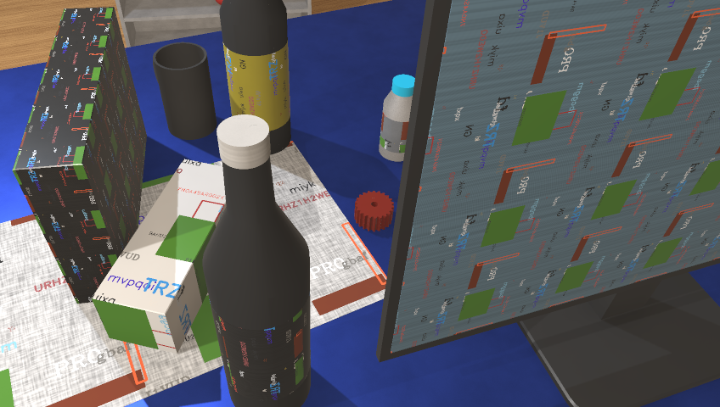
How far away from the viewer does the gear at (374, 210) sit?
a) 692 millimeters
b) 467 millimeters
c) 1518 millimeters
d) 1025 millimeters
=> a)
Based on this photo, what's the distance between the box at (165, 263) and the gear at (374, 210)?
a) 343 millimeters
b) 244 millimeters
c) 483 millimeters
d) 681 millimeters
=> b)
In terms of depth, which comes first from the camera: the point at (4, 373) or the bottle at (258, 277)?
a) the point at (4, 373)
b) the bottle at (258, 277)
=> b)
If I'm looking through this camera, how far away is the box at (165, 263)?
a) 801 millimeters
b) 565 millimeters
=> b)
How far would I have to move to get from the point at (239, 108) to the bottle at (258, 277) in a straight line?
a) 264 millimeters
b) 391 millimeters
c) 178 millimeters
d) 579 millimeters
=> b)
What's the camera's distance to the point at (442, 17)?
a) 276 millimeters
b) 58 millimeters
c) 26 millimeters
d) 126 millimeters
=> a)
